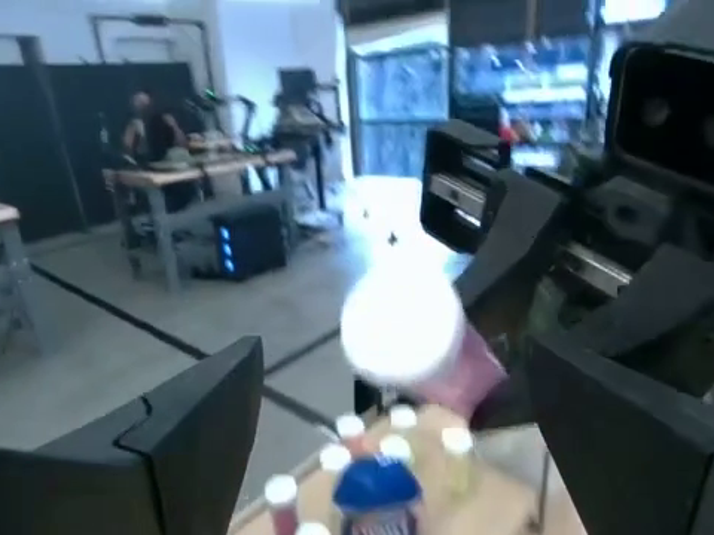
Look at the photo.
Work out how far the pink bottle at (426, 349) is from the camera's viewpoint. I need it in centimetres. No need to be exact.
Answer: ~10 centimetres
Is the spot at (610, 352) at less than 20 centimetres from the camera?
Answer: yes
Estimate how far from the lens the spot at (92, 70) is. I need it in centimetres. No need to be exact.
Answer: ~397 centimetres
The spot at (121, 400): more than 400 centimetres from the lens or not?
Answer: no
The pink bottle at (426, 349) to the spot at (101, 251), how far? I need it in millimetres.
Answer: ~4964 millimetres
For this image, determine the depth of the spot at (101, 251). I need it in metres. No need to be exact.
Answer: ~4.44 metres
